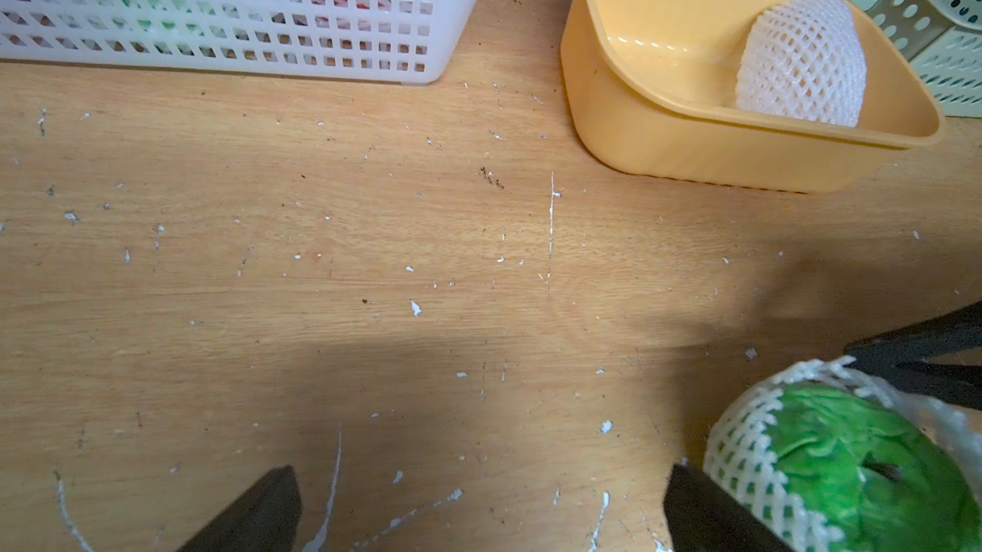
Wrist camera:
Prompt: teleop check: sideways distance from claw to the yellow tub at column 666, row 6?
Response: right: 5.8 in

Prompt: After going 18 in forward, am I still short of the yellow tub at column 666, row 6? Reply YES or NO.
Response: NO

Prompt: For the hand to aim right at the yellow tub at column 666, row 6, up or down according to its camera?
Response: up

